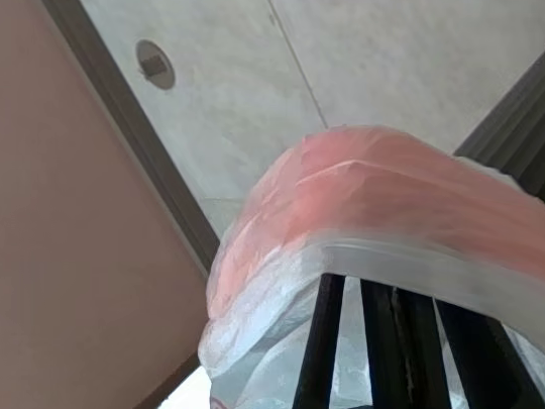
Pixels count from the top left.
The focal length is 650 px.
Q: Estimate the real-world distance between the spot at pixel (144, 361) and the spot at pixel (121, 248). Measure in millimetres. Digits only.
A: 153
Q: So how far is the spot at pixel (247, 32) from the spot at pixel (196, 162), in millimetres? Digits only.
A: 250
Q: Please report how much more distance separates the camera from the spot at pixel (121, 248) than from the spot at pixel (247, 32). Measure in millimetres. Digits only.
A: 242
